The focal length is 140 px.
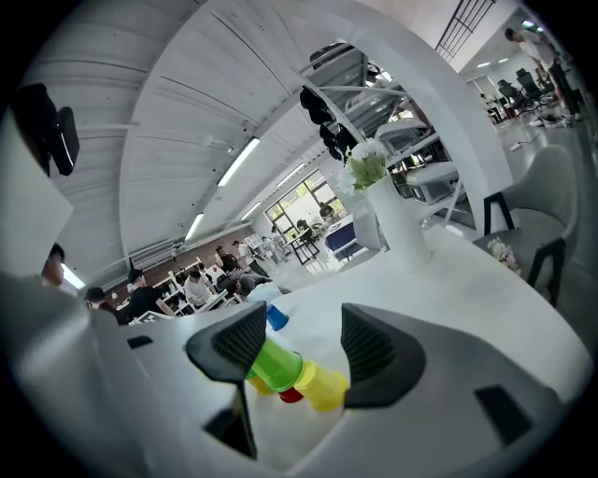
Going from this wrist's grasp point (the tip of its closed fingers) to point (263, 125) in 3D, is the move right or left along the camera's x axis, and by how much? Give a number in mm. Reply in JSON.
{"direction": "left", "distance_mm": 697}

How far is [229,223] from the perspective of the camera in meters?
4.49

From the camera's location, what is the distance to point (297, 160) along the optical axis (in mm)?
4082

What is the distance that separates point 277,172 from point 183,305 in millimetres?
4702

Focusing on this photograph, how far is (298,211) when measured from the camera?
466.5 centimetres

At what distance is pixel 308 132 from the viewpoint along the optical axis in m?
3.21

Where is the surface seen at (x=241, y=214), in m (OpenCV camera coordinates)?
(-2.122, -0.718, 4.553)

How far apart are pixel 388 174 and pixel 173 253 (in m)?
5.17

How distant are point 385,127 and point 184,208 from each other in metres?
3.92

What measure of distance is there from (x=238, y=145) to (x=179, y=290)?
153.01 inches

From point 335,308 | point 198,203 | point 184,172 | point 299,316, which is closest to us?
point 335,308

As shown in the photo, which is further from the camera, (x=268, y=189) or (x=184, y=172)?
(x=268, y=189)

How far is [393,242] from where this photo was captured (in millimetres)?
305

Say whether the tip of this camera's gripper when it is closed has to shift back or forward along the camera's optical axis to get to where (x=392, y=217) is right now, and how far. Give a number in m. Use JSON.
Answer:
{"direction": "forward", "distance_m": 0.175}

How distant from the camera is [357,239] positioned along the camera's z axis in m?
1.28

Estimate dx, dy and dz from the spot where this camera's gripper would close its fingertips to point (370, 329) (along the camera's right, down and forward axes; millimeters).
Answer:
(41, -5, -47)

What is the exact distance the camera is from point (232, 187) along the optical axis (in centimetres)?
345.4

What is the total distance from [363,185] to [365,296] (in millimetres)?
274

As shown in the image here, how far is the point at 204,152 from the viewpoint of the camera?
72.68 inches

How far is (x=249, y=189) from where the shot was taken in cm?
431.6

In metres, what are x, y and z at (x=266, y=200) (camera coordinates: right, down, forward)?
(-1.291, -1.228, 4.765)

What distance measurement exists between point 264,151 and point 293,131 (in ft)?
2.75

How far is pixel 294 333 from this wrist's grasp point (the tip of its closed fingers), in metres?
0.34

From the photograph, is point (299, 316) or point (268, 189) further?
point (268, 189)

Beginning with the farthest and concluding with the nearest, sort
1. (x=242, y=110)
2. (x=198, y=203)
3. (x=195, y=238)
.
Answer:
(x=195, y=238)
(x=198, y=203)
(x=242, y=110)

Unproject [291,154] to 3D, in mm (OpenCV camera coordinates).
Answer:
(-374, -2402, 3838)

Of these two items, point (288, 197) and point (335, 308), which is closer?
point (335, 308)
